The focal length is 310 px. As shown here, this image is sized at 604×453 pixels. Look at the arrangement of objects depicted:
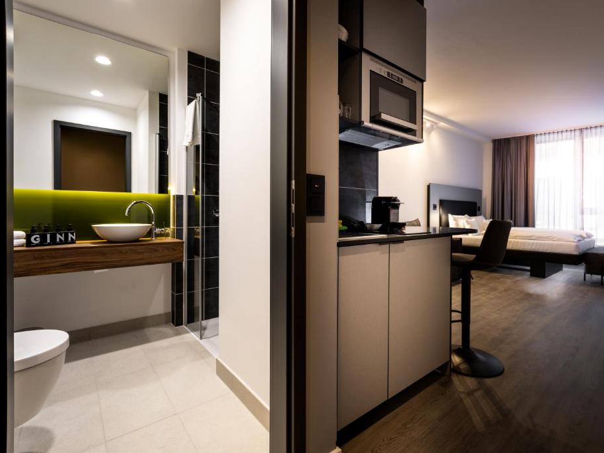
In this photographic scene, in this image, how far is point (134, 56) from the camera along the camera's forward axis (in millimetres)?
2782

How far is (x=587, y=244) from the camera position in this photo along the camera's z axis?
16.1 ft

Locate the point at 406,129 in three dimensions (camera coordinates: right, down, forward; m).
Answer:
(0.74, -0.69, 2.15)

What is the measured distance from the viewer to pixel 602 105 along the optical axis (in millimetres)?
4786

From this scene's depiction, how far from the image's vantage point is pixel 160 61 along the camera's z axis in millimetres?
2897

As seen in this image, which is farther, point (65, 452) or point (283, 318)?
point (65, 452)

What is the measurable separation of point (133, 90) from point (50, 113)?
680 millimetres

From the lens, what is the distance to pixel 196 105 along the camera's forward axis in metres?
2.69

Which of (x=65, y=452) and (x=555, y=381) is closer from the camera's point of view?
(x=65, y=452)

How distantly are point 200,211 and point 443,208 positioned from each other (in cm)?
473

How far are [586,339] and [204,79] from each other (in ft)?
13.5

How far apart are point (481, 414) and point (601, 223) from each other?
6.81m

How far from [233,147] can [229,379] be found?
1.38 metres

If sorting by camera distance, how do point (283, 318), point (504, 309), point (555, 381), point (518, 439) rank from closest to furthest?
point (283, 318)
point (518, 439)
point (555, 381)
point (504, 309)

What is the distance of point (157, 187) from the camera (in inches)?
117

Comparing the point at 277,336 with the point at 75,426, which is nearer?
the point at 277,336

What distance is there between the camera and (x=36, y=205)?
241cm

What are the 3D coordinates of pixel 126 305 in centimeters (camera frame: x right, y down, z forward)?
(-157, 71, 280)

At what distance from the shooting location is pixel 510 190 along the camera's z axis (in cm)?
704

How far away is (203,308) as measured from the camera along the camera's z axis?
9.58 feet

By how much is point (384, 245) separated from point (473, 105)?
15.3 ft

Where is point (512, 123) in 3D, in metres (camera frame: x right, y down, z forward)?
(4.14, -2.03, 5.87)

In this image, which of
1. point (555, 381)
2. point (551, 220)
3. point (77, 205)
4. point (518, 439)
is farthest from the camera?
point (551, 220)
